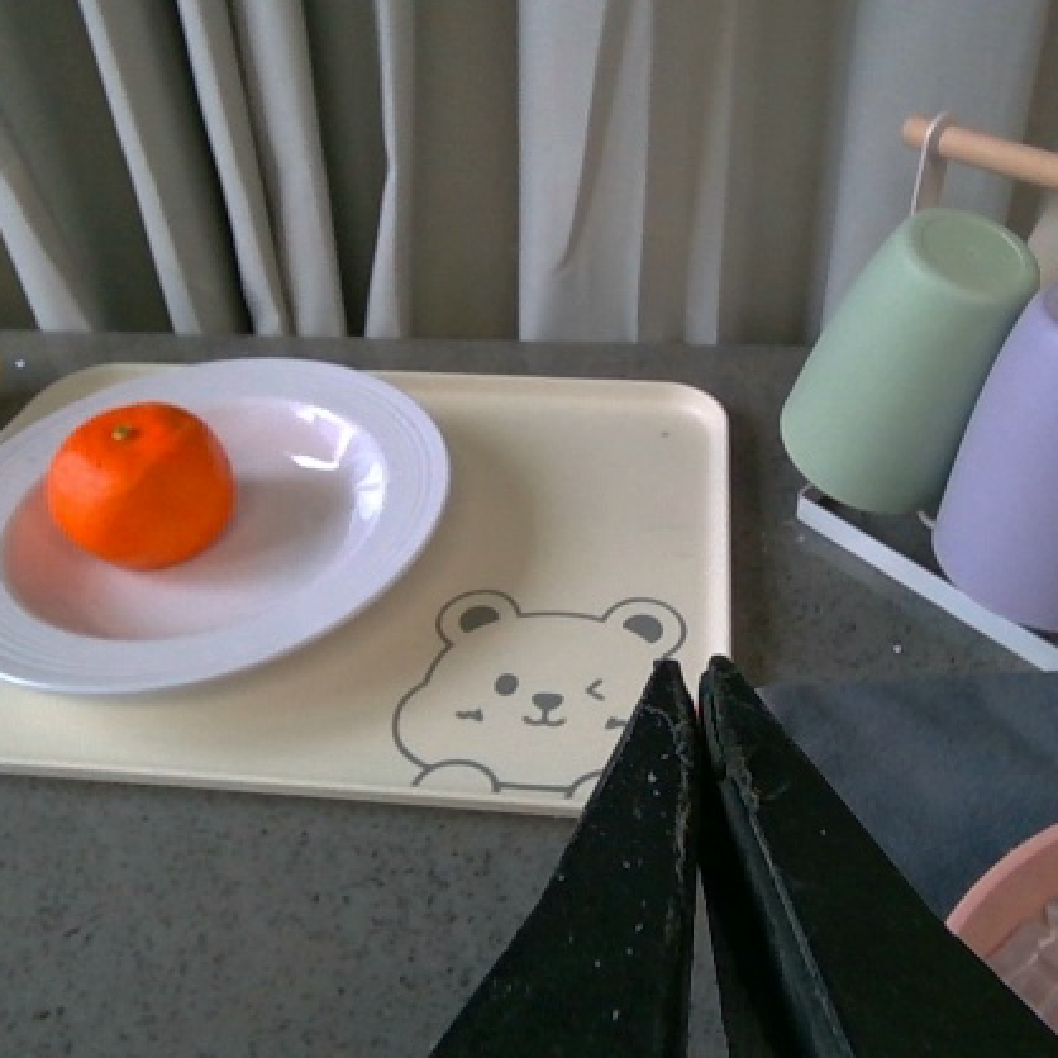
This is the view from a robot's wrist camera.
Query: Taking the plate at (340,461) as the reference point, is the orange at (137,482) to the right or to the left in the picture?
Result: Left
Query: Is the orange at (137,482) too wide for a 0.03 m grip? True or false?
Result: True
